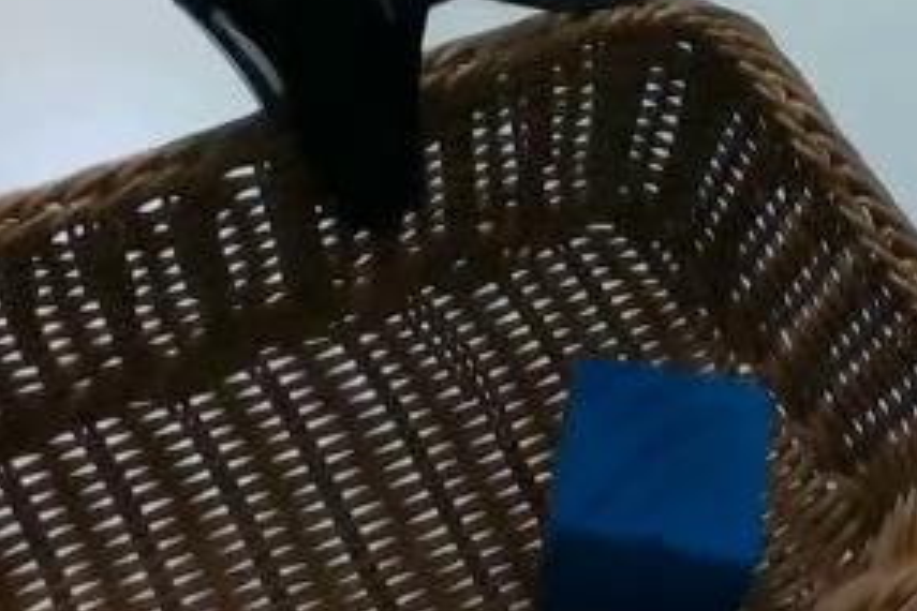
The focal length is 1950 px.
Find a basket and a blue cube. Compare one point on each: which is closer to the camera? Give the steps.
Basket: pixel (104, 480), depth: about 54.7 cm
Blue cube: pixel (657, 532), depth: about 45.0 cm
Depths: 45.0 < 54.7
Closer: blue cube
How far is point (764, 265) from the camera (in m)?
0.561
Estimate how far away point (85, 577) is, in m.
0.525
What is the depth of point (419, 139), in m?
0.512
